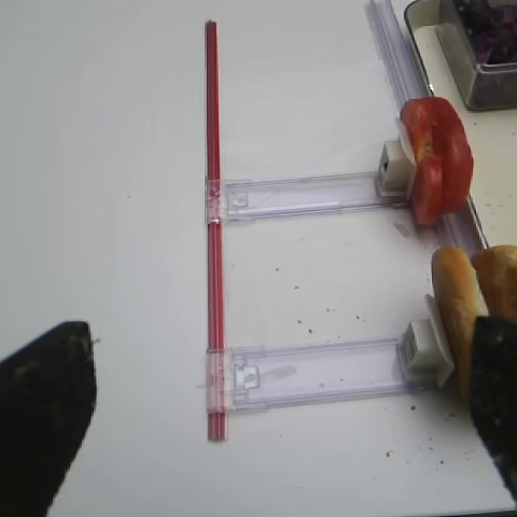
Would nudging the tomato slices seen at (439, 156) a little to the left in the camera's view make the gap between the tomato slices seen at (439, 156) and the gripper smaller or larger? smaller
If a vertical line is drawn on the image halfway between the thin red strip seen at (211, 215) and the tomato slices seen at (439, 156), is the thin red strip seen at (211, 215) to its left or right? left
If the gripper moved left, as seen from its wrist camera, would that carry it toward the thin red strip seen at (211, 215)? yes
